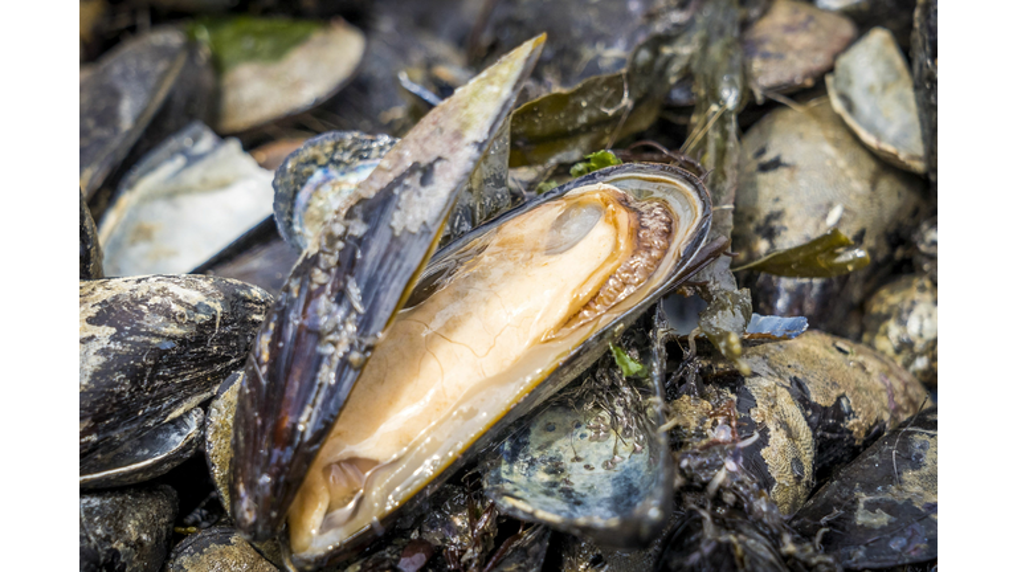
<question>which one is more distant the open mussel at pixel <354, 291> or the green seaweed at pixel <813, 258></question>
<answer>The green seaweed</answer>
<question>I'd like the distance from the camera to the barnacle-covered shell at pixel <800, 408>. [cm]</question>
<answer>~9.7 cm</answer>
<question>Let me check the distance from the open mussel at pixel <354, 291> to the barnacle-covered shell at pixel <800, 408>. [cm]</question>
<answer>~6.3 cm</answer>
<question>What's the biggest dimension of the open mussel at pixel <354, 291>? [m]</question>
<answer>~0.060 m</answer>
